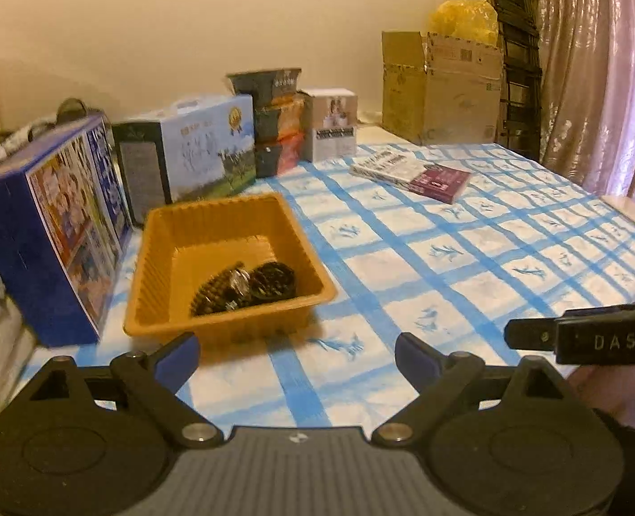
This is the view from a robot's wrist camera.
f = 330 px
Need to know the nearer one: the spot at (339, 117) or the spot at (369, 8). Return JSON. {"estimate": "spot at (339, 117)"}
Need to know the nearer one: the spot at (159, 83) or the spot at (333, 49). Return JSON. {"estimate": "spot at (159, 83)"}
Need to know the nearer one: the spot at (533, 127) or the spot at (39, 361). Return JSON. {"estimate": "spot at (39, 361)"}
